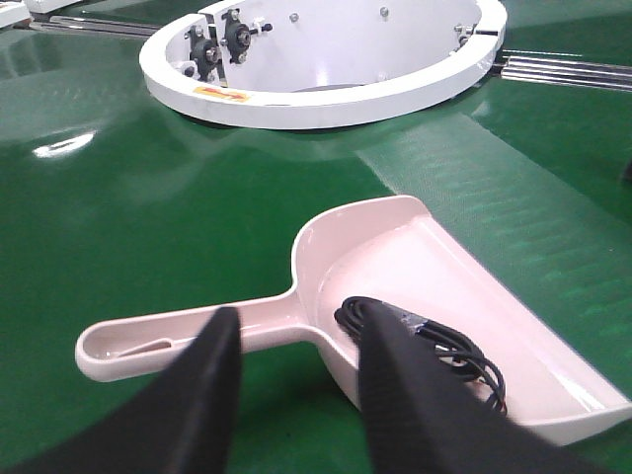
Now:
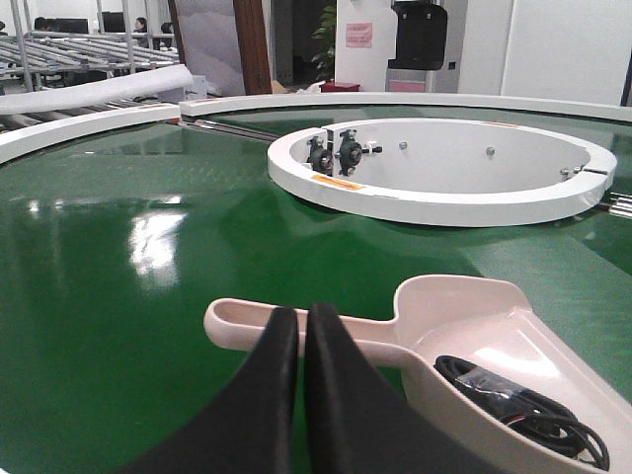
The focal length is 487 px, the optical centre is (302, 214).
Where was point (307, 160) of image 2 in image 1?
[190, 57]
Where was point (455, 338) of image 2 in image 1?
[361, 264]
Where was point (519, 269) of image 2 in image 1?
[418, 165]
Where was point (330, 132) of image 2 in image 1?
[209, 17]
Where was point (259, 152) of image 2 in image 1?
[132, 55]
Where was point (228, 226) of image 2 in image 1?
[110, 168]
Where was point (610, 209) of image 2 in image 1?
[503, 72]
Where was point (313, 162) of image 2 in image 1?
[197, 57]
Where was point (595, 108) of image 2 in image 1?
out of view
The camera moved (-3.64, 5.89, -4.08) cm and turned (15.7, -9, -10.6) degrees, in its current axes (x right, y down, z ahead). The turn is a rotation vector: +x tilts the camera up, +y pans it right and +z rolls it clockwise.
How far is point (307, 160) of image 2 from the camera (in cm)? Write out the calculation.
Same point in image 1: (190, 57)
Lens distortion: small
Corrected for the turn = (190, 57) rotated by (-15.7, 9, 10.6) degrees = (289, 187)
Disparity in y = 187 − 160 = 27 px
Pixels from centre = 187 − 214 = -27 px
Depth = (focal length × move down − pixels from centre × move ahead) ÷ disparity = (487 × 5.89 − (-27) × (-4.08)) ÷ 27 = (2868.43 − 110.16) ÷ 27 = 2758.27 ÷ 27 = 102.2 cm
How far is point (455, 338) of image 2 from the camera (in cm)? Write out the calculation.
Same point in image 1: (361, 264)
Lens distortion: small
Corrected for the turn = (361, 264) rotated by (-15.7, 9, 10.6) degrees = (424, 429)
Disparity in y = 429 − 338 = 91 px
Pixels from centre = 429 − 214 = 215 px
Depth = (focal length × move down − pixels from centre × move ahead) ÷ disparity = (487 × 5.89 − 215 × (-4.08)) ÷ 91 = (2868.43 − (-877.2)) ÷ 91 = 3745.63 ÷ 91 = 41.2 cm
